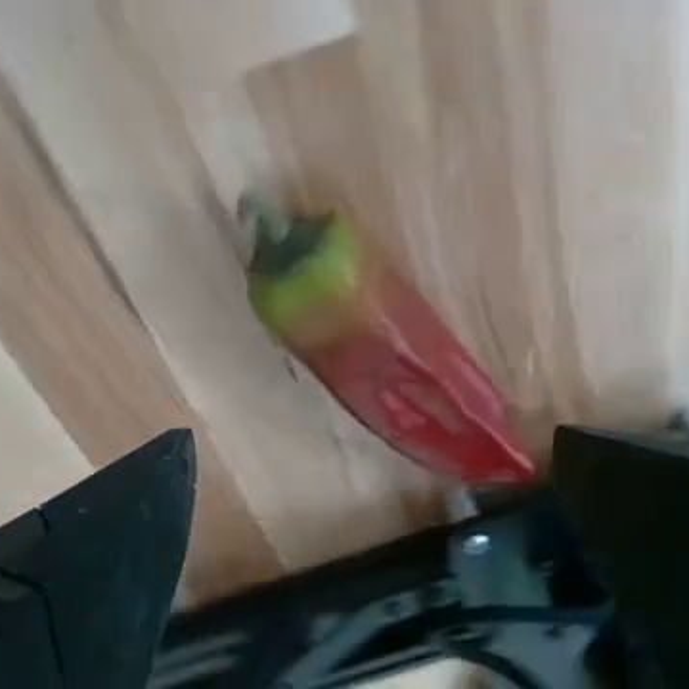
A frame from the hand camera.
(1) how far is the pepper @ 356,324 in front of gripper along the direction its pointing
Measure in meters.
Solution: Approximately 0.067 m.
